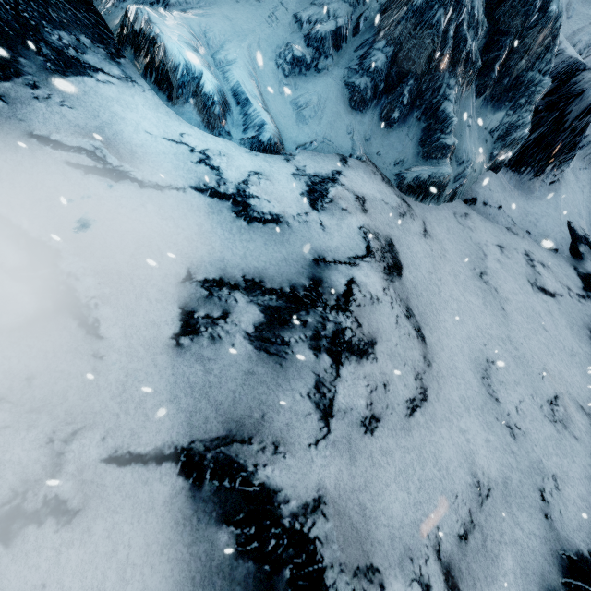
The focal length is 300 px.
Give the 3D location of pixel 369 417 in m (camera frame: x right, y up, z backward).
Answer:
(0.91, -1.49, -3.60)

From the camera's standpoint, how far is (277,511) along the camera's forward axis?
9.02 feet

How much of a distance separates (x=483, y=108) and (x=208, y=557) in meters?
11.1

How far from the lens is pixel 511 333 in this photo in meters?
6.24

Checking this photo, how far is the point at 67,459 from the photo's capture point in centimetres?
250

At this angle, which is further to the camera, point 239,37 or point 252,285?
point 239,37

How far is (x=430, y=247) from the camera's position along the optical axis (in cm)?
655

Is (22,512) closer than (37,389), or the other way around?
(22,512)

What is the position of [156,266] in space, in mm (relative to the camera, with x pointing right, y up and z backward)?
(-1744, 365, -3709)

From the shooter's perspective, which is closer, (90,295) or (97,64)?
(90,295)

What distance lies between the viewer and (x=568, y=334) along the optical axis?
732 centimetres

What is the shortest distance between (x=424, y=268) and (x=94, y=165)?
5809mm

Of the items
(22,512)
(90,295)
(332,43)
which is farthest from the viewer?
(332,43)

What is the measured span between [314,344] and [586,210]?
46.2 feet

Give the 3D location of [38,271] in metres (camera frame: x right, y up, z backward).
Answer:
(-2.78, 0.25, -3.20)

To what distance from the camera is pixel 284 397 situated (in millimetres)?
3324

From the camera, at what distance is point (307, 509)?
9.30ft

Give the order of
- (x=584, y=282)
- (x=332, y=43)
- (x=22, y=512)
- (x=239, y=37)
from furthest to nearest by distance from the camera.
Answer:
(x=584, y=282) → (x=332, y=43) → (x=239, y=37) → (x=22, y=512)

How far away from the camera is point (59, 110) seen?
405cm

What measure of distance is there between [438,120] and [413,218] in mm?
2546

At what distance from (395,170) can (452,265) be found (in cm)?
261

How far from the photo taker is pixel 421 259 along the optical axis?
6.08m

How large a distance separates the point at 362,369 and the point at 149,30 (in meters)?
6.36
